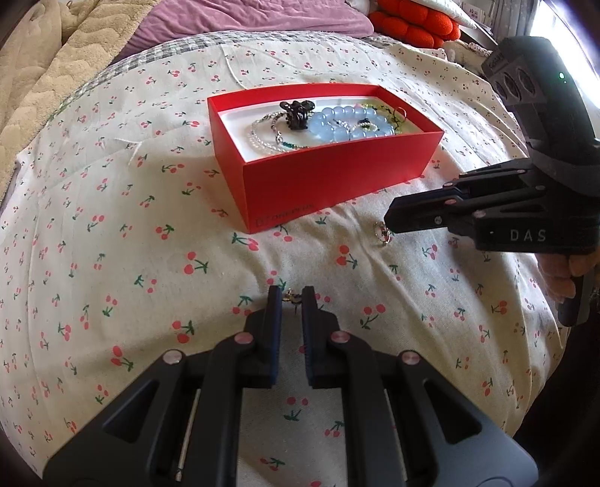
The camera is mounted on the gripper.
Depth to the surface at column 416, row 127, please. Answer in a sentence.
The surface at column 416, row 127 sits about 6.9 inches away.
Depth to the surface at column 452, row 208, please. Answer in a sentence.
The surface at column 452, row 208 sits about 4.1 inches away.
Depth to the surface at column 404, row 106, please. Answer in a sentence.
The surface at column 404, row 106 sits about 7.0 inches away.
Depth to the surface at column 167, row 147, please. Answer in a sentence.
The surface at column 167, row 147 sits about 6.9 inches away.
Depth to the surface at column 218, row 326, please. Answer in a sentence.
The surface at column 218, row 326 sits about 4.3 inches away.
Depth to the surface at column 425, row 134, please. Answer in a sentence.
The surface at column 425, row 134 sits about 5.6 inches away.
What's the distance from my viewpoint to the surface at column 362, row 324? Answer in a sentence.
Its depth is about 4.8 inches.
Estimate, in the real 3D scene, the distance from the surface at column 425, row 134 to the surface at column 404, row 106. Answer in a sentence.
My estimate is 2.3 inches.
